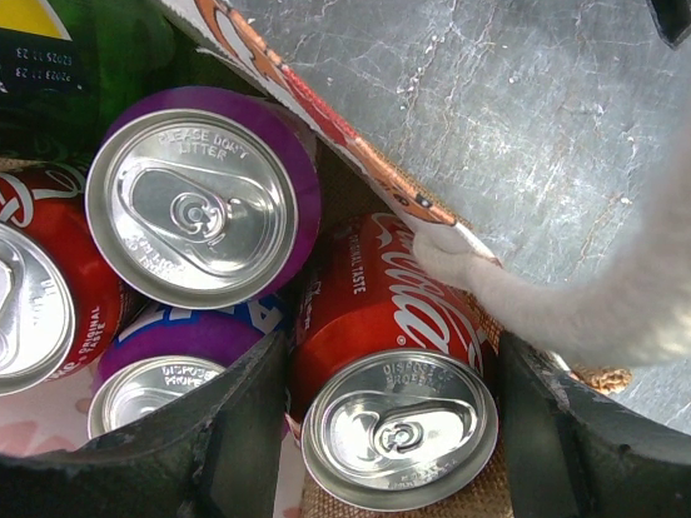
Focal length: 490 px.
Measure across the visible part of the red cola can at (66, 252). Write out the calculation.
True size ≈ 6.7 cm
Opposite edges: (66, 163), (66, 374)
Apparent size = 374 - 163 = 211 px
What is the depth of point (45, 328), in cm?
13.5
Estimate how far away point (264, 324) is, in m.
0.156
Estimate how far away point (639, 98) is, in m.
0.249
